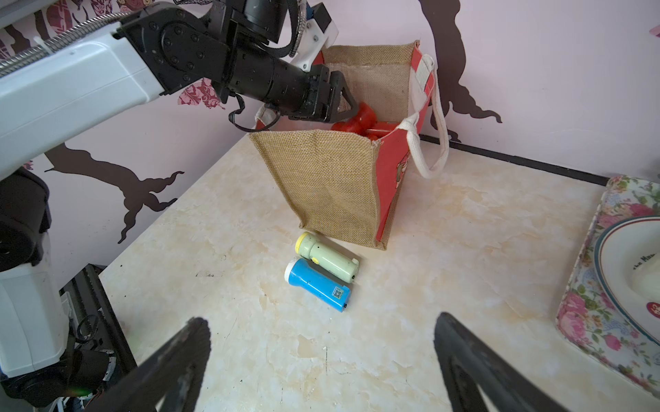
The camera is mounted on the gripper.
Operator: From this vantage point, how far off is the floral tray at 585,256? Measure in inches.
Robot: approximately 13.6in
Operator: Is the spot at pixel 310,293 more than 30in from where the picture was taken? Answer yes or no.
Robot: no
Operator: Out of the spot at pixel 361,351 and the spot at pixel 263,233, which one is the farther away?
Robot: the spot at pixel 263,233
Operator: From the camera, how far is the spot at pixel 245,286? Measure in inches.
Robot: approximately 18.4in
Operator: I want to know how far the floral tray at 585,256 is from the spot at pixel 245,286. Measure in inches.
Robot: approximately 22.3in
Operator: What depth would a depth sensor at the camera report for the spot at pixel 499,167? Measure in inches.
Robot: approximately 18.5in
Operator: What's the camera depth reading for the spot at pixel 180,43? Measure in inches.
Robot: approximately 8.9in
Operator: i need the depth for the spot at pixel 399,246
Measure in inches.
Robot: approximately 17.0in
